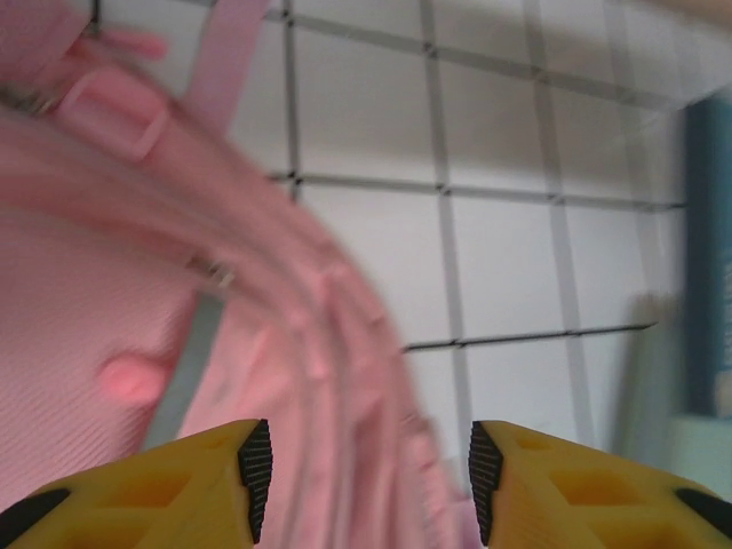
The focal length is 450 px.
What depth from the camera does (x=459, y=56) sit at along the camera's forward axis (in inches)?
12.58

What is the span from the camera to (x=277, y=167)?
9.95 inches

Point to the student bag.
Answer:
(116, 321)

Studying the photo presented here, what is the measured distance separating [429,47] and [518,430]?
0.962 ft

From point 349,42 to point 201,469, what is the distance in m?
0.279

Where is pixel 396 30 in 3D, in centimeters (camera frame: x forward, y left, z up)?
(30.0, -2.2, 16.5)

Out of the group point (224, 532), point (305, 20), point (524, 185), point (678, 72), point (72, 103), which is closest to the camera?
point (224, 532)

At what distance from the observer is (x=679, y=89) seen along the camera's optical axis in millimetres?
426

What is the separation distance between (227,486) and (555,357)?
293 mm

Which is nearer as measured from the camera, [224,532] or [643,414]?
[224,532]

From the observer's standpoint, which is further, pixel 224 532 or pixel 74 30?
pixel 74 30

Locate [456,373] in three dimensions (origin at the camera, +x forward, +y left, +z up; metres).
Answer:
(0.281, -0.058, -0.060)

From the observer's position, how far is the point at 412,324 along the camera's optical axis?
0.896ft

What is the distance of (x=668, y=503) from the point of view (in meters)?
0.060

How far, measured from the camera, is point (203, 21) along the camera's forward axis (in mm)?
247

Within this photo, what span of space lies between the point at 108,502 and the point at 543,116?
367mm

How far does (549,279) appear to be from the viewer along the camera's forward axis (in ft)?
1.061

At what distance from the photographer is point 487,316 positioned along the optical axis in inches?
11.68
